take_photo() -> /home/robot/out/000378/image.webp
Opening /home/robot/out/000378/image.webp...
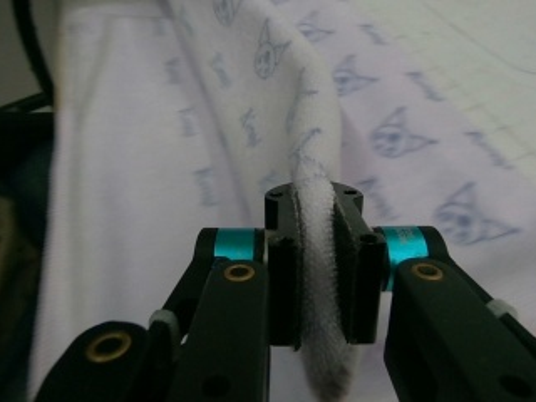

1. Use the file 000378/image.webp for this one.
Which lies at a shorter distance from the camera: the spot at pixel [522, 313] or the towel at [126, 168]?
The spot at pixel [522, 313], I think.
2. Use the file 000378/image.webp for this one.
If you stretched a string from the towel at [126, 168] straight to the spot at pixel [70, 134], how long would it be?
I get 0.061 m.
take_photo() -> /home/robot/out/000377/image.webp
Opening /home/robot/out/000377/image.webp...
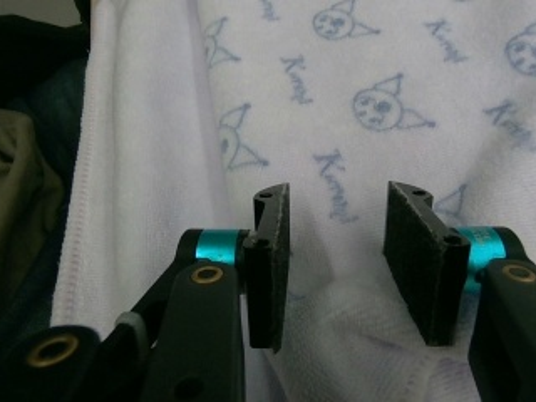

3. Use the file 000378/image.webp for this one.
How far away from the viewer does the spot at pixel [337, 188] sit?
About 0.114 m.
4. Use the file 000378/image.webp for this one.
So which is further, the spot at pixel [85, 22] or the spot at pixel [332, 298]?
the spot at pixel [85, 22]
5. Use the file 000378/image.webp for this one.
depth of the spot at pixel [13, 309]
Around 0.282 m.
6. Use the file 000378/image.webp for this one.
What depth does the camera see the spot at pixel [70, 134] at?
0.249 m or so.
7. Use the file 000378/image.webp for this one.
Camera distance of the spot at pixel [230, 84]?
I'd estimate 0.212 m.
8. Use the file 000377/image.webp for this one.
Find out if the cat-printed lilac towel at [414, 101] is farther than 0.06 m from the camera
yes
